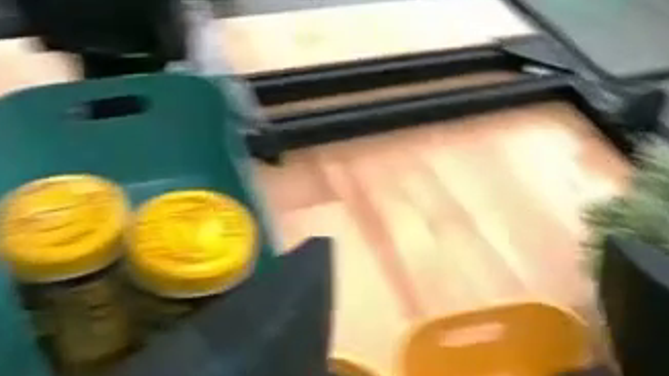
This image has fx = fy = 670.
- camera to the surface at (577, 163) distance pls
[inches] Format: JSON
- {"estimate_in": 20.2}
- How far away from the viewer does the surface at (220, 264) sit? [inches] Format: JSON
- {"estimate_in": 11.2}
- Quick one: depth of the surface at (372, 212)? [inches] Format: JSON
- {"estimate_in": 18.3}
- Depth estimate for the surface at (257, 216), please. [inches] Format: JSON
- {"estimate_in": 14.4}
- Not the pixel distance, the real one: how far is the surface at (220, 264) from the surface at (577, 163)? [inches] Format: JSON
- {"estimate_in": 13.1}
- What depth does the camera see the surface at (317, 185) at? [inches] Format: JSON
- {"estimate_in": 18.7}
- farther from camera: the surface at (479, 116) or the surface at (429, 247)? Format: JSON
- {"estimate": "surface at (479, 116)"}
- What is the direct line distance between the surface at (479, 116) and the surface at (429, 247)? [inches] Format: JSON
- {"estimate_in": 5.8}
